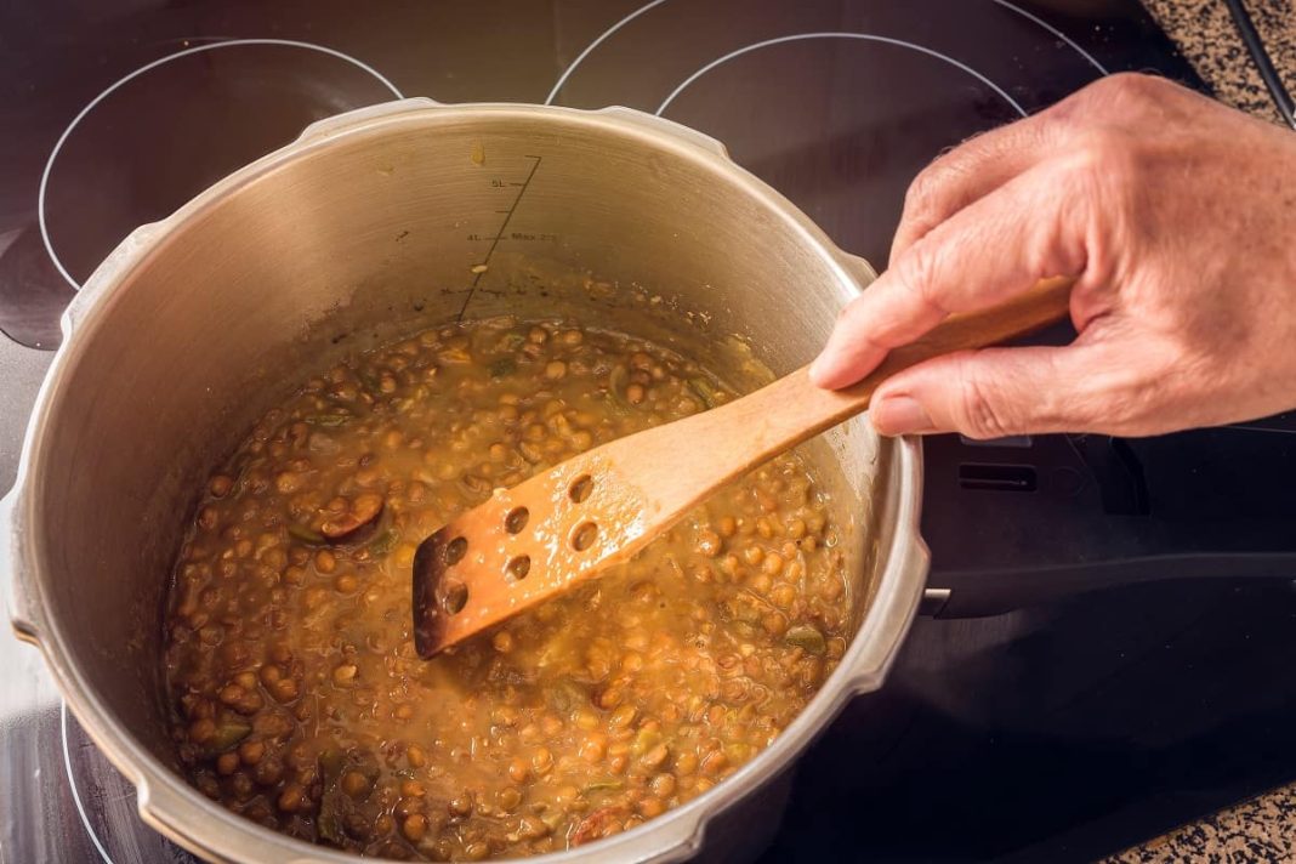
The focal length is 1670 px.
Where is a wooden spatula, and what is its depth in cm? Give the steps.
Location: (652, 482)
Edges: (414, 601), (1067, 280)
Apparent size = √((1067 − 414)² + (601 − 280)²) = 728 px
Actual size ≈ 20.0 cm
Depth = focal length × actual size ÷ apparent size = 1670 × 20.0 ÷ 728 = 45.9 cm
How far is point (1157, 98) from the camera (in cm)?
41.3
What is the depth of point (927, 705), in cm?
49.1
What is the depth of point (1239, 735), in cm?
49.0
